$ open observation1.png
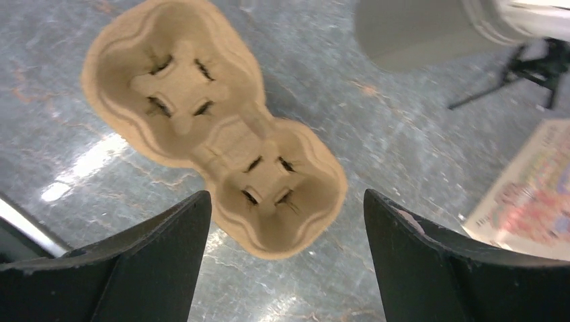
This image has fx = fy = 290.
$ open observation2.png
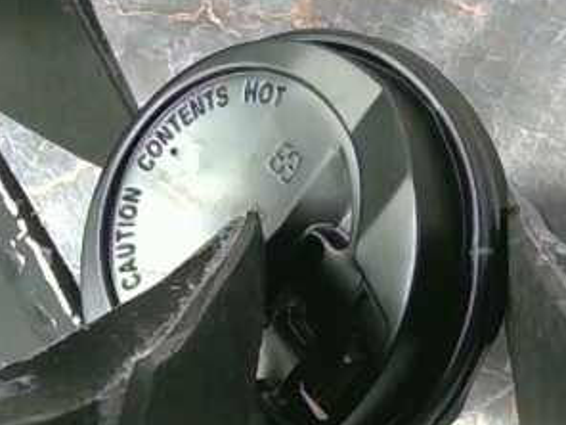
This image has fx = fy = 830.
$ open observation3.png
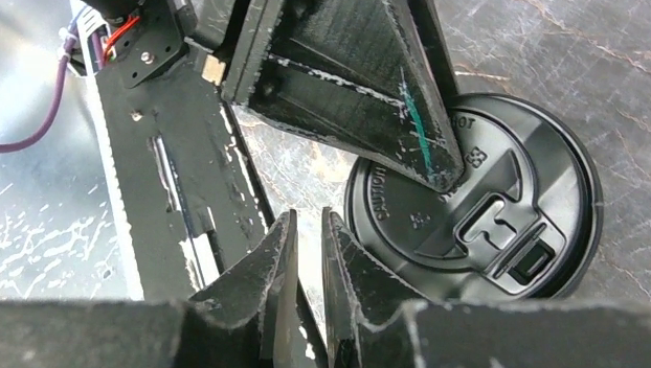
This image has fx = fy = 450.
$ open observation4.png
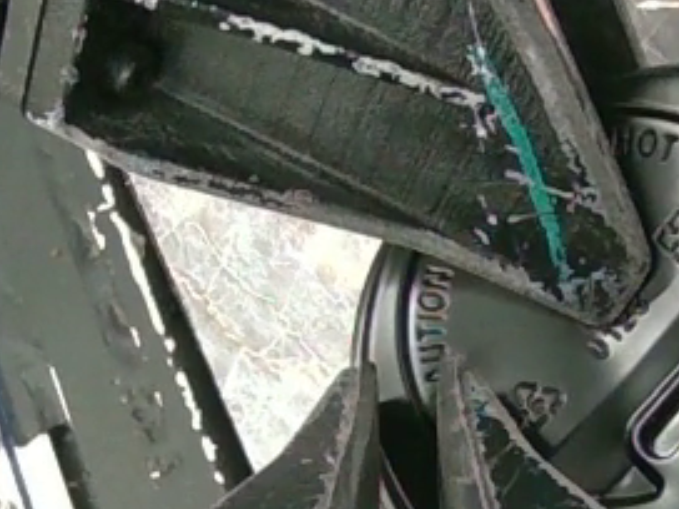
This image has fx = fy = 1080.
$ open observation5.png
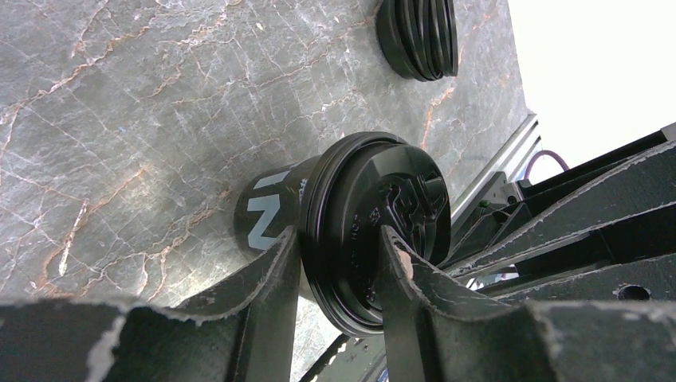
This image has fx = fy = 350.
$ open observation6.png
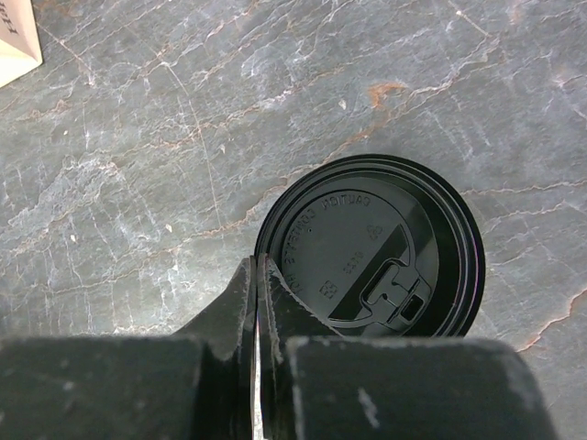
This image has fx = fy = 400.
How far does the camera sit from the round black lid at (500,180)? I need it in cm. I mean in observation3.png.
16.0
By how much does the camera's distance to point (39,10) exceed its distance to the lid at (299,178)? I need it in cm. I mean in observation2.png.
7.4
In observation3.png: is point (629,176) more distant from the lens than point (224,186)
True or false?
false
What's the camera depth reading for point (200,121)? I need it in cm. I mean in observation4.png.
14.9
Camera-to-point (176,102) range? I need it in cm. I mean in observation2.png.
17.0
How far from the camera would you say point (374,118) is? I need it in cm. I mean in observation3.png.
16.0
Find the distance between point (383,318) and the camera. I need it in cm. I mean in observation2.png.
14.0
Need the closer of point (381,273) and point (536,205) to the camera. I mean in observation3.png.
point (381,273)
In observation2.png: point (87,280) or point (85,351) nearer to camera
point (85,351)
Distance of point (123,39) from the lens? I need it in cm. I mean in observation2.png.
34.3
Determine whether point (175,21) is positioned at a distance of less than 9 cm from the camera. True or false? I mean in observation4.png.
false
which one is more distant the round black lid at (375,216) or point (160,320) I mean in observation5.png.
round black lid at (375,216)
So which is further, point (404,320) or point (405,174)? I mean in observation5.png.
point (405,174)
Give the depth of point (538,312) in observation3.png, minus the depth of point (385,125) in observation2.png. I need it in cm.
-10.8
